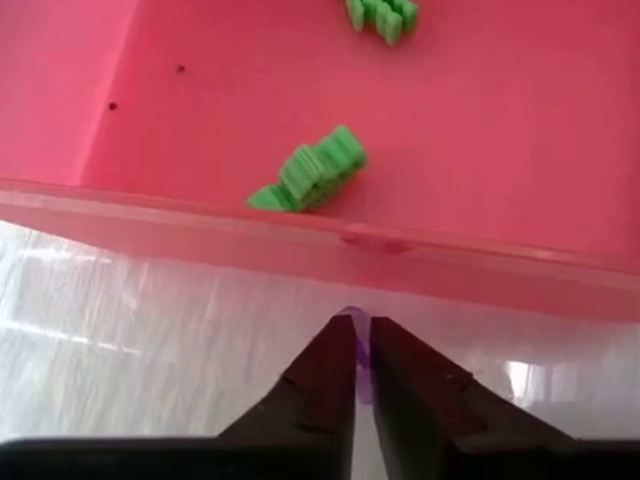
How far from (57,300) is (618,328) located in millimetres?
151

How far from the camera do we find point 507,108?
0.138 metres

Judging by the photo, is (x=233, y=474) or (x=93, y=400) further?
(x=93, y=400)

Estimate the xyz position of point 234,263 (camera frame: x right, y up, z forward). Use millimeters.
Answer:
(-22, -6, 124)

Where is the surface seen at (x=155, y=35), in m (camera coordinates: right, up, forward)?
(-0.053, 0.066, 0.157)

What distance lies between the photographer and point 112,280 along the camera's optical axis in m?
0.137

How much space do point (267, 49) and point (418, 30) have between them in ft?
0.153

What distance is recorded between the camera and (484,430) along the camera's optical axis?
59 millimetres

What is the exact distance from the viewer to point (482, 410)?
64 millimetres

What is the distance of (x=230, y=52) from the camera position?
0.502 feet

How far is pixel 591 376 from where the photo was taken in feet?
0.383

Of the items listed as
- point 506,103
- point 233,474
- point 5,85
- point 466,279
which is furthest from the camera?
point 506,103

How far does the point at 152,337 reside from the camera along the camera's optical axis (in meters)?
0.131

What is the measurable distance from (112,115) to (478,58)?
0.112 metres

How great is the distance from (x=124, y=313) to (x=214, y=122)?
0.202 feet

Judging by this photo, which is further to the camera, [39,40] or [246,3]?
[246,3]

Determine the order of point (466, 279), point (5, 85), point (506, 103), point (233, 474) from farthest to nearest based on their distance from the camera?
point (506, 103)
point (5, 85)
point (466, 279)
point (233, 474)

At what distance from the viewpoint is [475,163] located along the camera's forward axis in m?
0.135

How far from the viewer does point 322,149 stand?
12.3 cm

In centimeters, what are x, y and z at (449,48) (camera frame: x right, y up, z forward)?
(3.9, 5.7, 14.5)

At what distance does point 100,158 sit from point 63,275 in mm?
36

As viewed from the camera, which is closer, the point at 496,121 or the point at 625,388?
the point at 625,388
